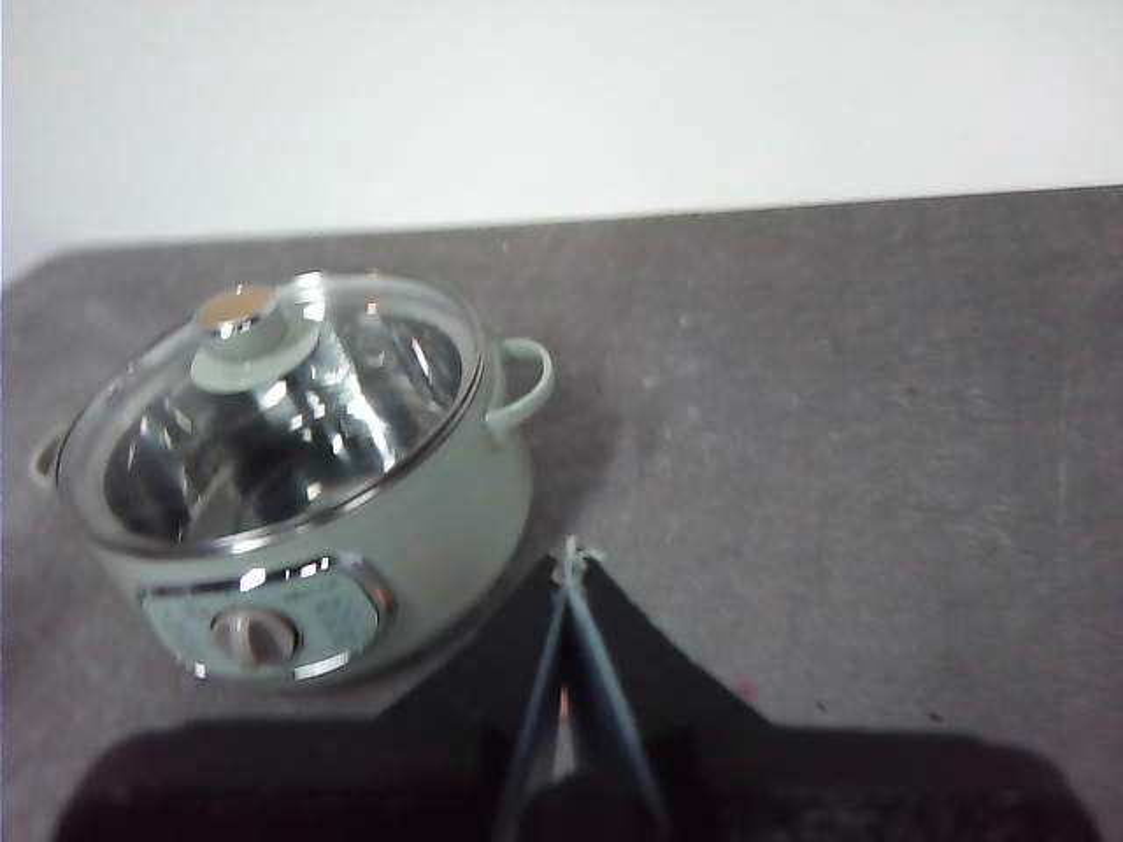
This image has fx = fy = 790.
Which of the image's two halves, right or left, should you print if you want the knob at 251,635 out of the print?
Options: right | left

right

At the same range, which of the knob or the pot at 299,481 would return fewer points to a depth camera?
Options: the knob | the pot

the knob

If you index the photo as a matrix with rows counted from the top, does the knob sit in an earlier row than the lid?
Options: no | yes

no

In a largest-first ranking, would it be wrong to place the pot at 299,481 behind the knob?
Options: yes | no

yes

